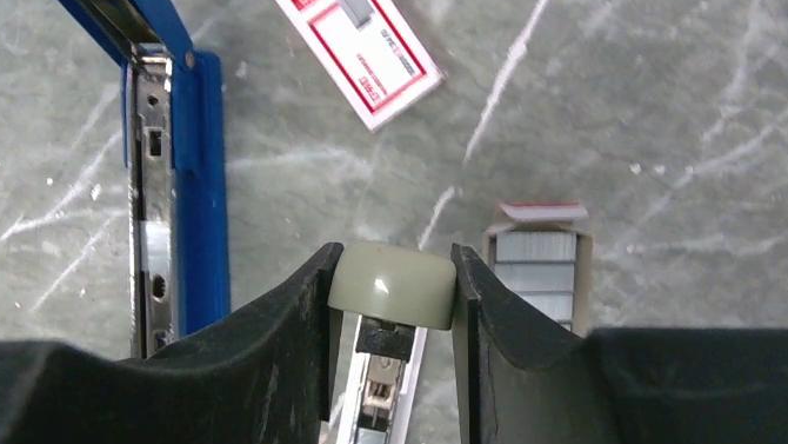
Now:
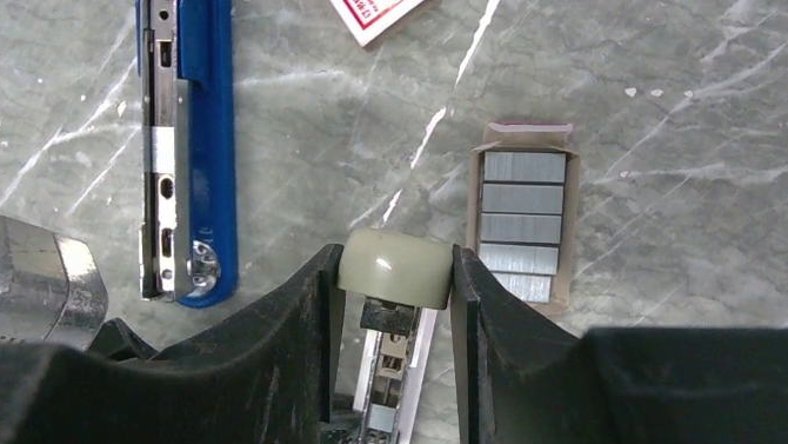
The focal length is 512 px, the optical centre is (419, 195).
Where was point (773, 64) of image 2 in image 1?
[764, 140]
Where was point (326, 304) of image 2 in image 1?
on the gripper
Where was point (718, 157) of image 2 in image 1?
[717, 229]
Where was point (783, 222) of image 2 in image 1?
[777, 288]
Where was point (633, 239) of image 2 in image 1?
[640, 311]
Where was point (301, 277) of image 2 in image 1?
on the gripper
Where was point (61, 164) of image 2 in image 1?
[24, 254]
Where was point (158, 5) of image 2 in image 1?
[146, 90]
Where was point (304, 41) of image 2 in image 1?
[303, 120]
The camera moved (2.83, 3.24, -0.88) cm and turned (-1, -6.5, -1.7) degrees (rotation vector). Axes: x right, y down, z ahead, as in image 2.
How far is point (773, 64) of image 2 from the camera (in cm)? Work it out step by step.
Match in image 1: (764, 140)
Lens distortion: small
Corrected for the turn = (764, 140) rotated by (1, 6.5, 1.7) degrees = (859, 138)
Shift in x = 859 − 773 = 86 px
Pixels from centre = 859 − 419 = 440 px
Depth = (focal length × move right − pixels from centre × move ahead) / shift = (512 × 2.83 − 440 × (-0.88)) / 86 = (1448.96 − (-387.2)) / 86 = 1836.16 / 86 = 21.4 cm
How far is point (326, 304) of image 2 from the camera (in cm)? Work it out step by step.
Match in image 1: it moves with the camera, so can't triangulate
Depth ≈ 11.7 cm
